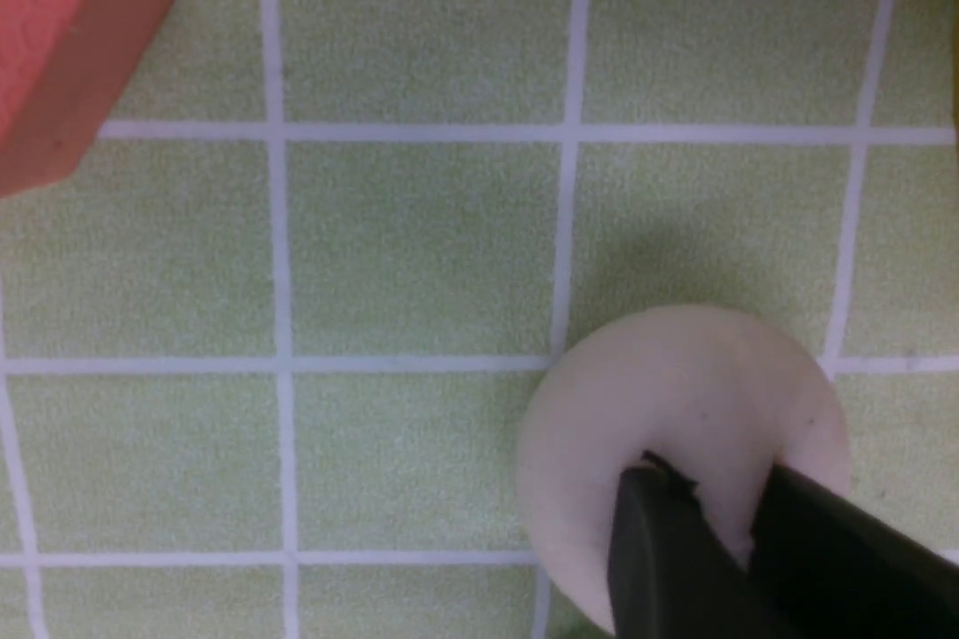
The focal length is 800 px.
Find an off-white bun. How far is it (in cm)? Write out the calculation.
Pixel: (688, 382)
Endpoints: (523, 520), (823, 373)
Apparent size = √((823 - 523)² + (520 - 373)²) = 334 px
True size ≈ 4.8 cm
Depth = focal length · true size / apparent size = 800 · 4.8 / 334 = 11.5 cm
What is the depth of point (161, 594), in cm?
14.9
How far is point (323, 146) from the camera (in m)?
0.13
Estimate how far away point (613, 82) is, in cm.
12.7
